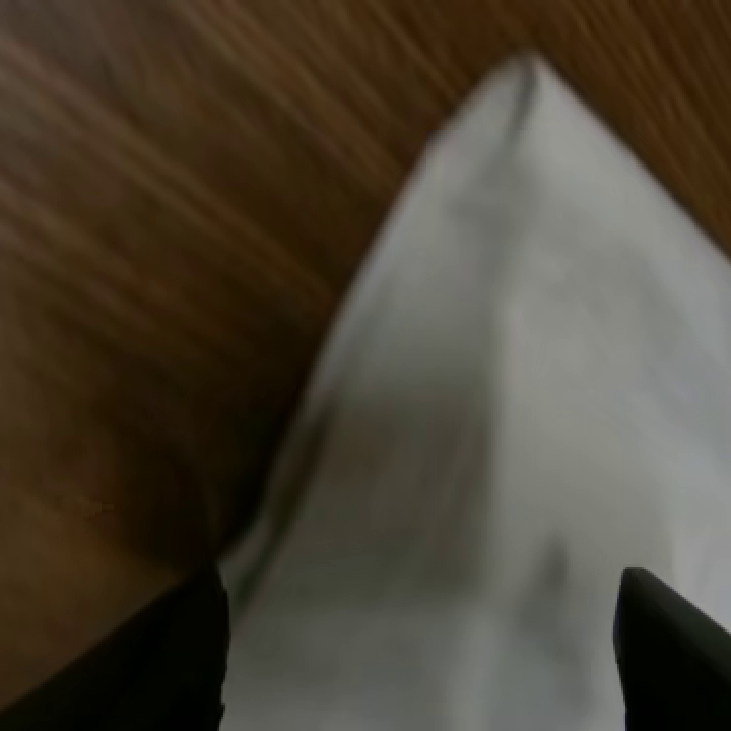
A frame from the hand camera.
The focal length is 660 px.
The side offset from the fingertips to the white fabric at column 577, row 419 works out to 1.2 in to the right.
